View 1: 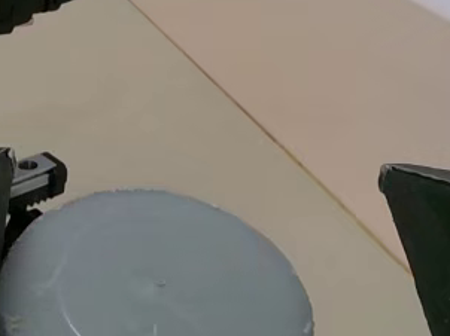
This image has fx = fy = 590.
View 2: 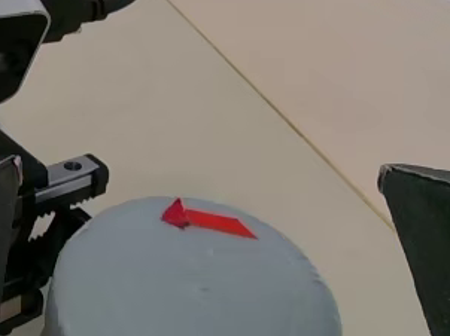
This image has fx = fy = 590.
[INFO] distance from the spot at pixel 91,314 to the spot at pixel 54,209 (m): 0.098
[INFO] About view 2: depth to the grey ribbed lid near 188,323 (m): 0.094
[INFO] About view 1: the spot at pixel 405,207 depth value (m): 0.098
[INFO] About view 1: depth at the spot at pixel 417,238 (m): 0.095
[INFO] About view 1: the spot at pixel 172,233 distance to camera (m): 0.092
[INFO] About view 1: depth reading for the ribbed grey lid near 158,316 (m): 0.079
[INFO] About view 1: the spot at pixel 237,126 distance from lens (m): 0.417
